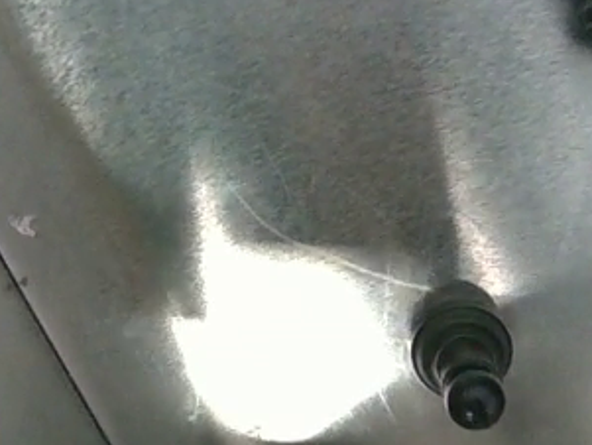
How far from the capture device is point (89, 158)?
119mm

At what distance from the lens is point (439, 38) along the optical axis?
111mm

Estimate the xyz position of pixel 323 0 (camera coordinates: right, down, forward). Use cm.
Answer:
(0.4, -3.1, 11.0)

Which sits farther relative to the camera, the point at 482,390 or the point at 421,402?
the point at 421,402

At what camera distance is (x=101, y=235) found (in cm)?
12.1

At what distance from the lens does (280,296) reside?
0.401 ft

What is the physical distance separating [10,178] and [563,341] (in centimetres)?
9.0

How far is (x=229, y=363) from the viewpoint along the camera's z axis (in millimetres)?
126

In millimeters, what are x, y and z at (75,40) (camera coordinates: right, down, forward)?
(-32, -26, 115)

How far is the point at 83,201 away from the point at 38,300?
18mm

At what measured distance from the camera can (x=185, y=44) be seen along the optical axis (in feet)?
0.372

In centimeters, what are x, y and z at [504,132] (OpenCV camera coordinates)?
(3.1, -1.3, 11.3)

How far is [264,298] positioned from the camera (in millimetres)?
122

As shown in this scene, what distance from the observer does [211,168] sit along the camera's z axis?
11.8 centimetres

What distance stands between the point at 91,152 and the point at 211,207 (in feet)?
0.064

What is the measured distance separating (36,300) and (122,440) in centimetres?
2.8

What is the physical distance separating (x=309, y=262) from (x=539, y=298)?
0.120 ft

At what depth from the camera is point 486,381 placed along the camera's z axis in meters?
0.105

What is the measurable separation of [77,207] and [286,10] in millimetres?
43
